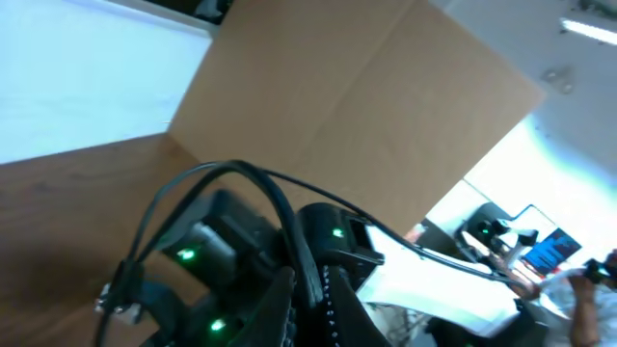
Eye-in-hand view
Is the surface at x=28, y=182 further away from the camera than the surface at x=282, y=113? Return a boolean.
False
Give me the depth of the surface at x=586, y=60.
262.5 cm
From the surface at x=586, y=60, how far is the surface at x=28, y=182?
366.0 cm
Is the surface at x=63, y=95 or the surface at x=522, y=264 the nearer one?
The surface at x=63, y=95
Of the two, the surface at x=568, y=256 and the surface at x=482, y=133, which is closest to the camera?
The surface at x=482, y=133
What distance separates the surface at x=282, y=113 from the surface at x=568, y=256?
267.9 cm
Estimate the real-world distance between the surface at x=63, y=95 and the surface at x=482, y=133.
97.5 cm
